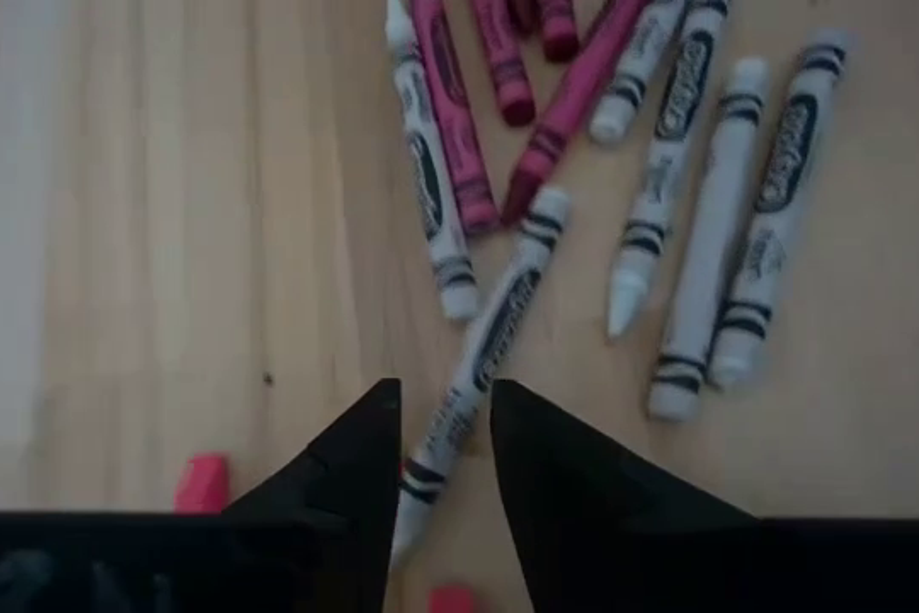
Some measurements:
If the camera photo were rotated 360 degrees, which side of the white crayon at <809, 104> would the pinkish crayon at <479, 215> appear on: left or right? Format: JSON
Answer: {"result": "left"}
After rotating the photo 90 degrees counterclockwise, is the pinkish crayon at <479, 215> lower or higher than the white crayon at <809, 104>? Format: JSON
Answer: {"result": "lower"}
